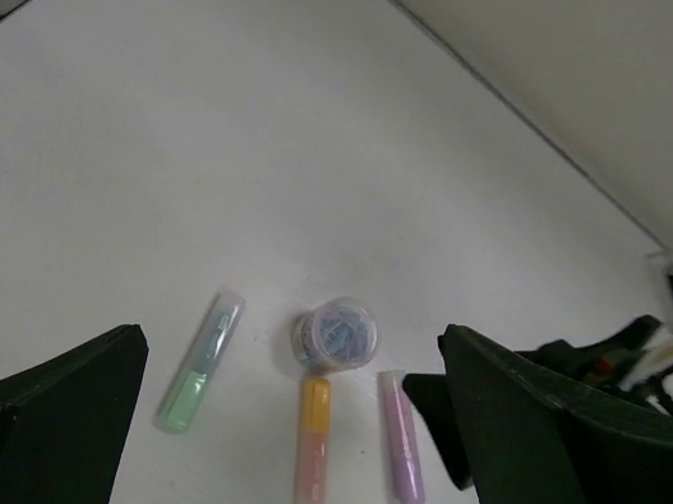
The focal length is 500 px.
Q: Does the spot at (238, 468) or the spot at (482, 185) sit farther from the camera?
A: The spot at (482, 185).
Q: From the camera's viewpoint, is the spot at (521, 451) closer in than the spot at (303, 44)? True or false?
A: True.
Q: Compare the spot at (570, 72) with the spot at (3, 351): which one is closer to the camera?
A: The spot at (3, 351).
